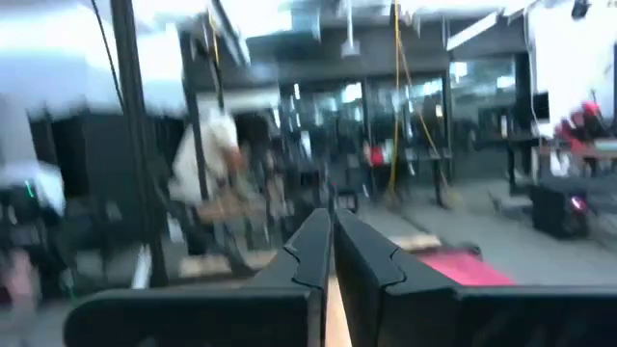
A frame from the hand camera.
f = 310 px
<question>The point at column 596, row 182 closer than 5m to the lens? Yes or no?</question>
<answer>Yes</answer>
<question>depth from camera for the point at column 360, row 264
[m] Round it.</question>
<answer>0.07</answer>
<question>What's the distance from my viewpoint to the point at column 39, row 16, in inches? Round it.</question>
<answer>135</answer>
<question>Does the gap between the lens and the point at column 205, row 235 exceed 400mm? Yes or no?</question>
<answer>Yes</answer>
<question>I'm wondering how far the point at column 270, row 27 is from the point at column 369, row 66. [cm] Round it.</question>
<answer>153</answer>
